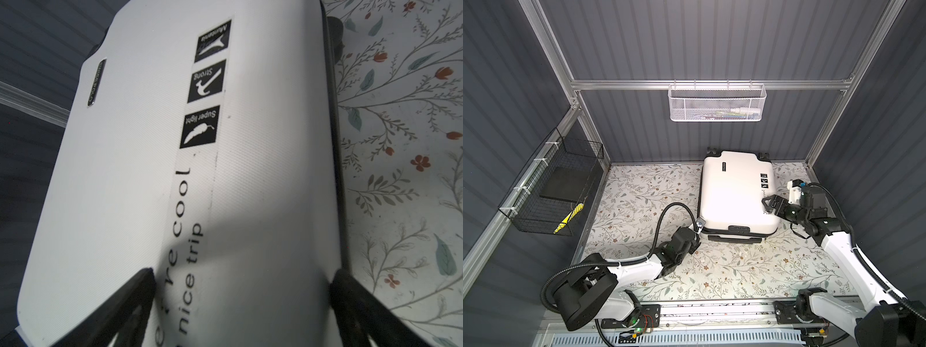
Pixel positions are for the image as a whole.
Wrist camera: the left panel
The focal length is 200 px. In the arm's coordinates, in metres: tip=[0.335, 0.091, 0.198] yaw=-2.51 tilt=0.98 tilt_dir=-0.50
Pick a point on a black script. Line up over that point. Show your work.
Black script: at (177, 229)
Spot straight below the gripper: (241, 280)
Offset right in the picture: about -0.026 m
Offset up in the picture: about 0.022 m
Picture right, in the arm's axes = (cos(yaw), sin(yaw)) = (cos(-2.51), sin(-2.51)) = (-0.807, -0.590)
Picture up, in the arm's axes = (-sin(yaw), cos(yaw)) = (0.590, -0.807)
Move = offset right * picture right + offset up * picture up = -0.026 * (-0.807, -0.590) + 0.022 * (0.590, -0.807) = (0.034, -0.002) m
New position = tip + move = (0.335, 0.091) + (0.034, -0.002) = (0.369, 0.089) m
Distance to move = sqrt(0.034^2 + (-0.002)^2) = 0.034 m
Lined up already (within 0.02 m)? 0.034 >= 0.02, so no
